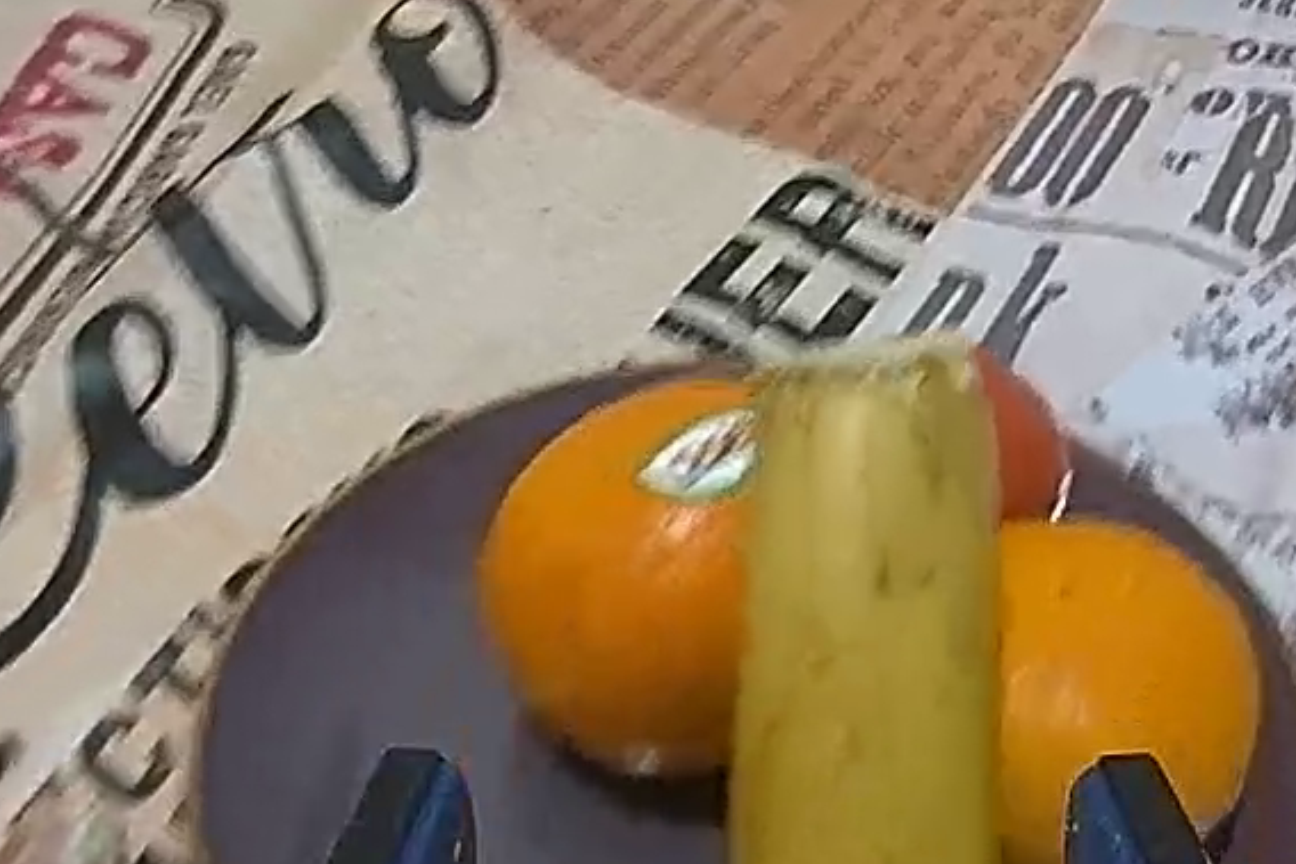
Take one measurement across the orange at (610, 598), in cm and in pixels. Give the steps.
True span ≈ 5.9 cm
Edge pixels: (602, 765), (620, 398)
Apparent span = √((620 − 602)² + (765 − 398)²) = 367 px
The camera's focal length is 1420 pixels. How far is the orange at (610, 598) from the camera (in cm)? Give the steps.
Depth = focal length × true span ÷ apparent span = 1420 × 5.9 ÷ 367 = 22.8 cm
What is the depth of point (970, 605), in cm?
18.1
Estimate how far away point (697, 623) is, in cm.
20.5
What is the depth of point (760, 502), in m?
0.19
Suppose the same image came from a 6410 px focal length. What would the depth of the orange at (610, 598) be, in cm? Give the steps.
Depth = focal length × true span ÷ apparent span = 6410 × 5.9 ÷ 367 = 103.0 cm
